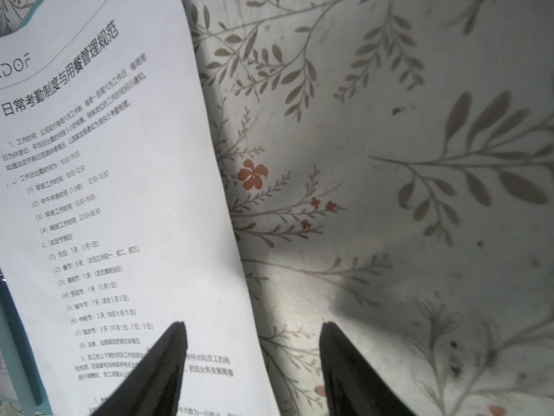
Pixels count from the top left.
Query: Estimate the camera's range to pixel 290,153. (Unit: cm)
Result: 10.3 cm
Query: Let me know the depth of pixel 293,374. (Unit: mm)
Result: 121 mm
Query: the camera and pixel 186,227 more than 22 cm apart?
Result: nope
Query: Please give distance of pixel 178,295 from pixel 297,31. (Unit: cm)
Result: 13.9 cm
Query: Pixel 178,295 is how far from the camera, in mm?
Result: 133 mm
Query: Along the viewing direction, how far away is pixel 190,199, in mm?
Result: 120 mm
